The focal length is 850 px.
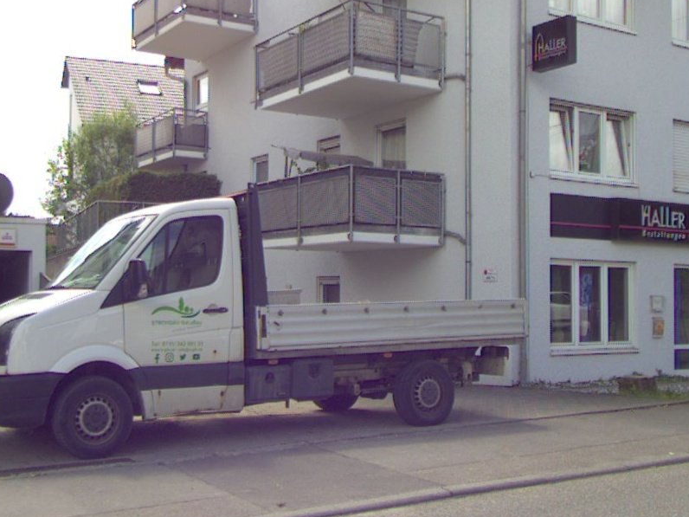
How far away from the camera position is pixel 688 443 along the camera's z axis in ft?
27.1

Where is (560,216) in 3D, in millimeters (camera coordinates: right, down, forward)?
(3516, -676, 14742)

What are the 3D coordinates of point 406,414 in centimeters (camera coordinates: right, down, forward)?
(62, 158, 914)

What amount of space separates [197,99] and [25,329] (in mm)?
17050

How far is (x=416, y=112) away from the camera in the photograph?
51.6 ft

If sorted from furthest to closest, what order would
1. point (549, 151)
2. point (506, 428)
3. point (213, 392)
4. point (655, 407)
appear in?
point (549, 151)
point (655, 407)
point (506, 428)
point (213, 392)

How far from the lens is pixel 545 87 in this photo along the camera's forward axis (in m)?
14.7

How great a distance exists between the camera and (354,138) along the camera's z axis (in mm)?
17248

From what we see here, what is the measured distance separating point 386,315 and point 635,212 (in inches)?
330

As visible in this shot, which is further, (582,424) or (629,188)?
(629,188)

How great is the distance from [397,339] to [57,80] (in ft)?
141

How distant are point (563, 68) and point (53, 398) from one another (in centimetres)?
1091

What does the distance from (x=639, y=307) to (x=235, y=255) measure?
10.1 m

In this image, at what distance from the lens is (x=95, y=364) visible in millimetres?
7565

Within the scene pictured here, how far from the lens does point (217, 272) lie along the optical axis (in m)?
7.89

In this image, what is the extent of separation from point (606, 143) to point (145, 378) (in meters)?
11.3

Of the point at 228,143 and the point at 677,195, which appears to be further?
the point at 228,143

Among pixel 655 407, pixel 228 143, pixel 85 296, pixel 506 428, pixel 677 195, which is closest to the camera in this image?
pixel 85 296

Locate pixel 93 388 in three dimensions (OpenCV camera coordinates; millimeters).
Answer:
(-2198, 1095, 7264)

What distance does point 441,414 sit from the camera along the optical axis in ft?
30.7

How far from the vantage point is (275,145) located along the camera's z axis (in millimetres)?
19681

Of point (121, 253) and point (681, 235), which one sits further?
point (681, 235)

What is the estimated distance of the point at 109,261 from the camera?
7.36 metres
